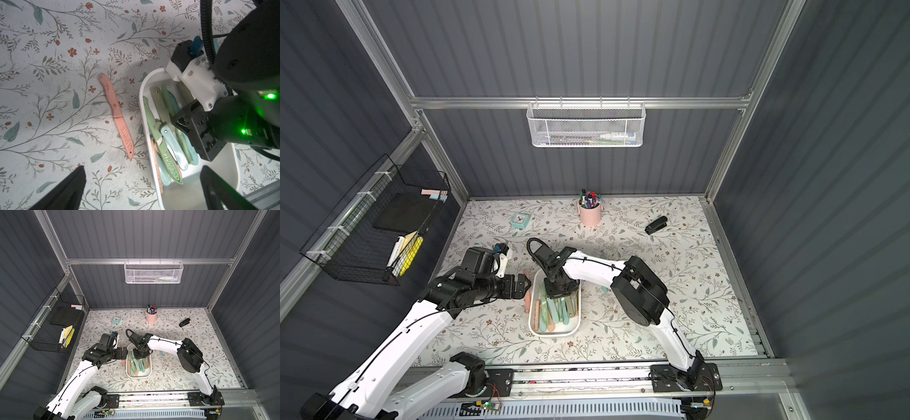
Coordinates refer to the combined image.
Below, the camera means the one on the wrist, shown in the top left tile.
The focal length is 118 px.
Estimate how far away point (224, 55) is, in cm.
8.8
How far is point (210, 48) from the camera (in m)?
0.137
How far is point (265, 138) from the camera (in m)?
0.110
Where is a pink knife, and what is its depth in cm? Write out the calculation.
Pixel: (118, 118)
Endpoints: (102, 73), (133, 155)
Size in pixels = √((133 - 102)² + (155 - 73)²) = 88 px
Actual size ≈ 16.7 cm
Distance = focal length · actual size / size in pixels = 118 · 16.7 / 88 = 22.4 cm
